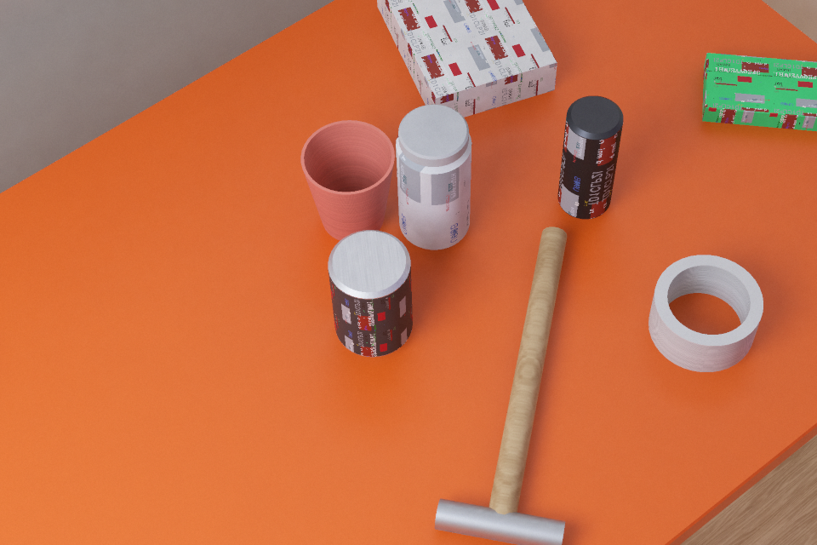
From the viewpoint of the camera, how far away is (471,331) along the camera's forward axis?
1402 mm

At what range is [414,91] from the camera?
1.567 metres

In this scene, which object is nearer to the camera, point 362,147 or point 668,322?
point 668,322

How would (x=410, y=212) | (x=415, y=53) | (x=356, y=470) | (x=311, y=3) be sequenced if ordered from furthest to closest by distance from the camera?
(x=311, y=3)
(x=415, y=53)
(x=410, y=212)
(x=356, y=470)

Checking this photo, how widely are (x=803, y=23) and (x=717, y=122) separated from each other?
423 mm

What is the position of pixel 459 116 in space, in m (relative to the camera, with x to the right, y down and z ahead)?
(0.047, -0.143, 1.357)

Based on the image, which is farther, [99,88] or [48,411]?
[99,88]

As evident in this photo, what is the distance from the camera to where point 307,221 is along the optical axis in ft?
4.844

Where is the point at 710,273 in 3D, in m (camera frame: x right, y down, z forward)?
(0.284, 0.001, 1.391)

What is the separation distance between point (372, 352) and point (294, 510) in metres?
0.168

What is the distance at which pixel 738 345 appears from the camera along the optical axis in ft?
4.405

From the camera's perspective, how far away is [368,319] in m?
1.328

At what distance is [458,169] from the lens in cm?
135.3

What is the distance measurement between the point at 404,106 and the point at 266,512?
18.77 inches

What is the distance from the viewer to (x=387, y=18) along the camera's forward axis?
1.603m

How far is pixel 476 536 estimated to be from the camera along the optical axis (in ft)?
4.195

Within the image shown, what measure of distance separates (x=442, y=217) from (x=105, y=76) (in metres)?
0.572
